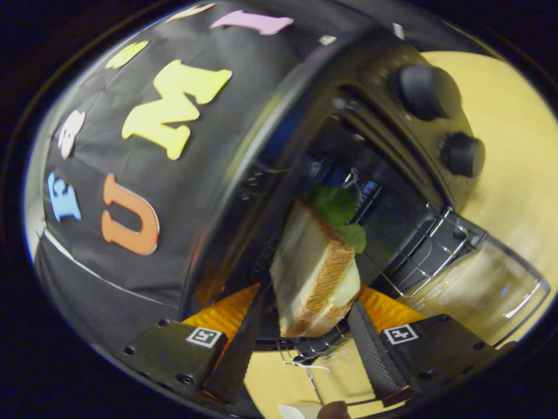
what depth is the toaster oven at <345, 116> at
Answer: 7.1 cm
How far off is pixel <220, 320> from whoever took this picture?
Answer: 8.0 cm
What distance separates pixel <303, 100> from the camera?
Answer: 6.4 cm
Camera-to-pixel <363, 122> range?
Answer: 7.3 cm
What depth does the camera see pixel <436, 180> at?
Answer: 9.3 cm
What is the depth value of pixel <411, 330>?
Answer: 4.8 cm
